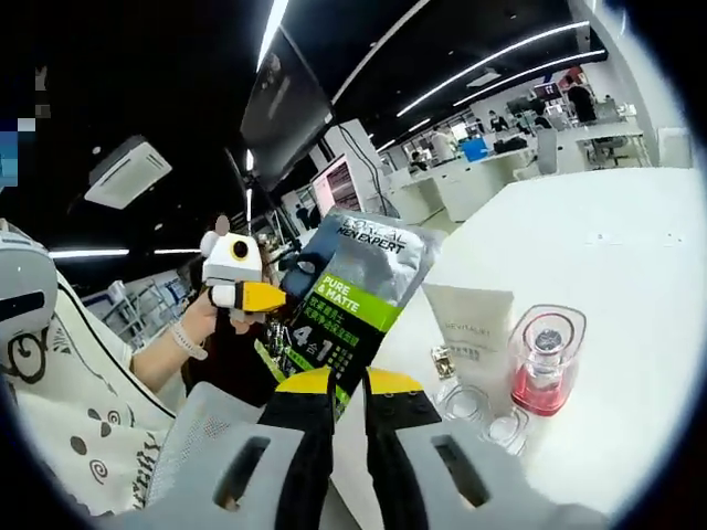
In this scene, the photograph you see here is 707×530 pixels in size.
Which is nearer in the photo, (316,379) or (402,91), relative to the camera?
(316,379)

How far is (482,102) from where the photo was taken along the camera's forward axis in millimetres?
3763

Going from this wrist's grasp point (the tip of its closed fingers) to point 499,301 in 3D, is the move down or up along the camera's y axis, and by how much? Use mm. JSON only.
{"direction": "up", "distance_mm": 38}

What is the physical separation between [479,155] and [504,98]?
3.234 m

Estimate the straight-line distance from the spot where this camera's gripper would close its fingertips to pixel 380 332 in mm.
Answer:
18

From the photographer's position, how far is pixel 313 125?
48.6 cm

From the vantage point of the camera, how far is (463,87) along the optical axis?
12.109 ft

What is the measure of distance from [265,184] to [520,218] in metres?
0.954

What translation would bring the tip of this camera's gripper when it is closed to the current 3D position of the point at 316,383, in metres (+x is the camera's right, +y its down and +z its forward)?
(-0.026, -0.004, -0.035)

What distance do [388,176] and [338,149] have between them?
133.6 centimetres

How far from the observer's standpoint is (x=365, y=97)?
3.501m

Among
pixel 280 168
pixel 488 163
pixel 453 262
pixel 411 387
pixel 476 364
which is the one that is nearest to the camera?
pixel 411 387

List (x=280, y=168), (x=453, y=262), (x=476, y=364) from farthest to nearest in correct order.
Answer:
(x=280, y=168)
(x=453, y=262)
(x=476, y=364)

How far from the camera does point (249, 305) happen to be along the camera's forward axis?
192 millimetres

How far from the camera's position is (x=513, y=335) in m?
0.093

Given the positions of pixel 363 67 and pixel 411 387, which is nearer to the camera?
pixel 411 387

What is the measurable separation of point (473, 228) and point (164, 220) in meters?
4.676

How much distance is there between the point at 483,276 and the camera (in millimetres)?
419

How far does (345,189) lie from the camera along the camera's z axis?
0.672 m

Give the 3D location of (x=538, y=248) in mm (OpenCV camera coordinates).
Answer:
(395, -35, 374)

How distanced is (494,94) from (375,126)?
9.832 feet

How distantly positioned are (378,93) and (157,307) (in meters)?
6.266

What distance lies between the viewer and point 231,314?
9.72 inches

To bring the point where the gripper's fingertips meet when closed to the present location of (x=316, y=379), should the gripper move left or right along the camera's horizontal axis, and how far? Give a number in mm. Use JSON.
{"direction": "left", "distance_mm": 27}

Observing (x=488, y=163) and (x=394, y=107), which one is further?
(x=394, y=107)

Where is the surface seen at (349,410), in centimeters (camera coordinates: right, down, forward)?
(-0.1, 21.1, 29.4)

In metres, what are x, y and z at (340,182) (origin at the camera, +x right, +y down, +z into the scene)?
(-0.030, -0.253, 0.683)
